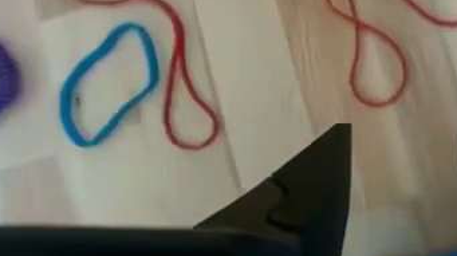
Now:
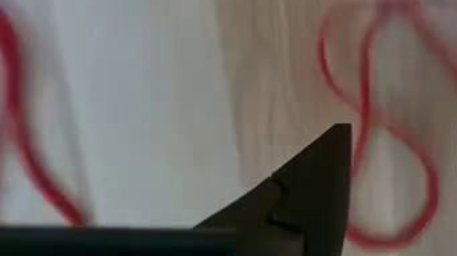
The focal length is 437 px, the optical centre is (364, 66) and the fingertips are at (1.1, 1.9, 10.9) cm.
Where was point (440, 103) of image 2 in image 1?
[397, 13]
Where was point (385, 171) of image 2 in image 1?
[374, 57]
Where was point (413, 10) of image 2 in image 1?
out of view
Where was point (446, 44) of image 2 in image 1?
out of view
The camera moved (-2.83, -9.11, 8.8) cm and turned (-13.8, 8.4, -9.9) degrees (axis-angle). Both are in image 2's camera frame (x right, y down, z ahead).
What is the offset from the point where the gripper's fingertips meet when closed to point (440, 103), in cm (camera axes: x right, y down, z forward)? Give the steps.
Same point in image 1: (397, 13)
Lens distortion: small
Corrected for the turn = (397, 13) rotated by (13.8, -8.4, 9.9) degrees = (352, -97)
Disparity in y = -97 - 103 = -200 px
Pixels from centre = -97 - 66 = -163 px
Depth = (focal length · move down - pixels from centre · move ahead) / disparity = (437 · (-9.11) - (-163) · 8.8) / (-200) = (-3981.07 - (-1434.4)) / (-200) = -2546.67 / (-200) = 12.7 cm
Right of the camera = (x - centre x) · depth / focal length = (440 - 364) · 12.7 / 437 = 2.2 cm
Down from the camera = (y - centre y) · depth / focal length = (103 - 66) · 12.7 / 437 = 1.1 cm
From the fingertips = (right, down, depth) - fingertips = (2.2, 1.1, 12.7) - (1.1, 1.9, 10.9) = (1.1, -0.8, 1.8) cm
Between the fingers? no
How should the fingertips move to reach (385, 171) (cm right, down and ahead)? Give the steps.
Same point in image 1: (374, 57)
Lens distortion: small
Corrected for the turn = (374, 57) rotated by (13.8, -8.4, 9.9) degrees = (320, -55)
Disparity in y = -55 - 171 = -226 px
Pixels from centre = -55 - 66 = -121 px
Depth = (focal length · move down - pixels from centre · move ahead) / disparity = (437 · (-9.11) - (-121) · 8.8) / (-226) = (-3981.07 - (-1064.8)) / (-226) = -2916.27 / (-226) = 12.9 cm
Right of the camera = (x - centre x) · depth / focal length = (385 - 364) · 12.9 / 437 = 0.6 cm
Down from the camera = (y - centre y) · depth / focal length = (171 - 66) · 12.9 / 437 = 3.1 cm
From the fingertips = (right, down, depth) - fingertips = (0.6, 3.1, 12.9) - (1.1, 1.9, 10.9) = (-0.5, 1.2, 2.0) cm
Between the fingers? no
